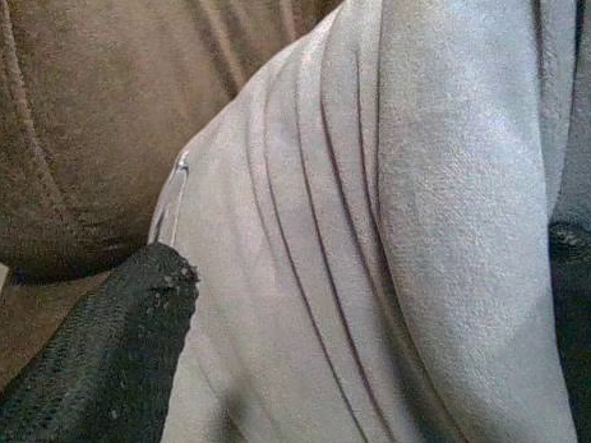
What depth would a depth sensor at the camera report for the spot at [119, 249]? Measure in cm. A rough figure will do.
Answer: about 35 centimetres
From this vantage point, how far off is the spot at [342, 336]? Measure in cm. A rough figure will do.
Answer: about 13 centimetres
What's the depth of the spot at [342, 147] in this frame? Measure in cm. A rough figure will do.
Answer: about 12 centimetres
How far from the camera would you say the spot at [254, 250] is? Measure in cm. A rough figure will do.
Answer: about 16 centimetres
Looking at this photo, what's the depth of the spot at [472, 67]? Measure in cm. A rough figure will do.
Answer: about 8 centimetres
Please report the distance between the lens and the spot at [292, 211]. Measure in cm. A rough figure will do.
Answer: about 14 centimetres
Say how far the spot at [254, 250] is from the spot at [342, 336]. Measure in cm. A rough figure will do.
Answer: about 4 centimetres
